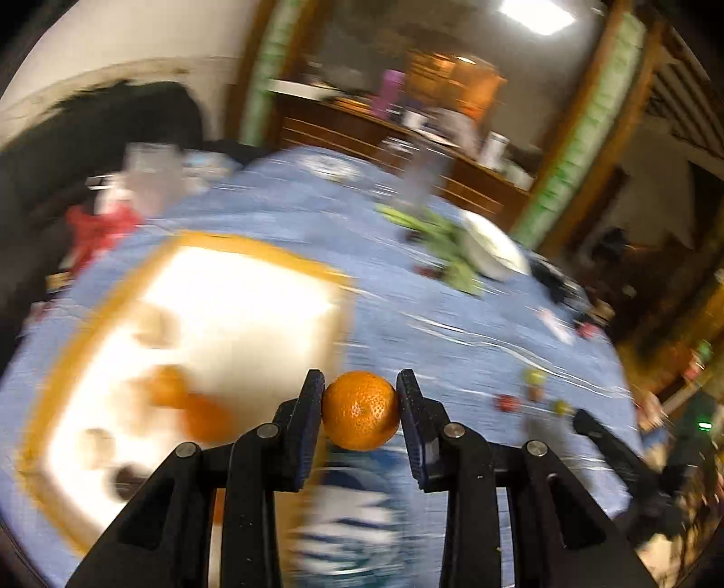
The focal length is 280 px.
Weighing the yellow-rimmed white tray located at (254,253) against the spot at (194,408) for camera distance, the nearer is the spot at (194,408).
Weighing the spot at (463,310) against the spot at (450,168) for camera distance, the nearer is the spot at (463,310).
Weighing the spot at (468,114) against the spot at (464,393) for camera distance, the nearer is the spot at (464,393).
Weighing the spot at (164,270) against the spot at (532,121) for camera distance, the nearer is the spot at (164,270).
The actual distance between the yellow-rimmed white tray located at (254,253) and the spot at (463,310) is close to 26 cm.
